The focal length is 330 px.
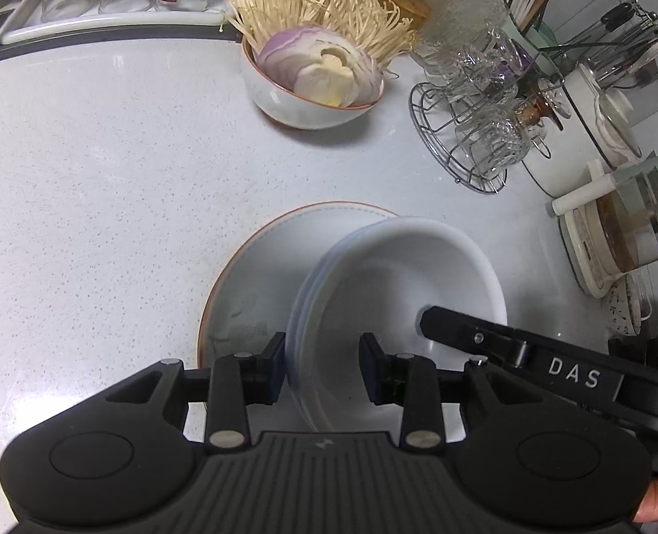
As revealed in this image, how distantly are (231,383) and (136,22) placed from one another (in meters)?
0.332

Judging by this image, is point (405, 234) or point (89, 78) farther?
point (89, 78)

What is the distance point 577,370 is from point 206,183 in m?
0.240

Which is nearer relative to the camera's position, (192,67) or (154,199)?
(154,199)

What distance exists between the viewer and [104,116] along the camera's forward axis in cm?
19.6

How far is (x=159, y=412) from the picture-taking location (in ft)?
0.214

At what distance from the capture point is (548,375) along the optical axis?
105 mm

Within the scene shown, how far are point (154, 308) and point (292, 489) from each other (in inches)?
6.67

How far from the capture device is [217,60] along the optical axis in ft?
0.843

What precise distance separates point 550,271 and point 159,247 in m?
0.467

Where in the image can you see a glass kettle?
[629, 225]

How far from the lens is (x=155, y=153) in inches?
8.25

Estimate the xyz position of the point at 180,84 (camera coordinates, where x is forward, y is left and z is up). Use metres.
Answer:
(0.233, 0.127, 0.156)

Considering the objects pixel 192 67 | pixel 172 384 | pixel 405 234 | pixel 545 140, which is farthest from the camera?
pixel 545 140

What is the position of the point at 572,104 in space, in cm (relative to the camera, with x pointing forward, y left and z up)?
(34.1, -35.2, 23.3)

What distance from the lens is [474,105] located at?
0.974ft

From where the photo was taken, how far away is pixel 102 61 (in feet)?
0.672

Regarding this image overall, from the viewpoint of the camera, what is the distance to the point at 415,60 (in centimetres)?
39.3
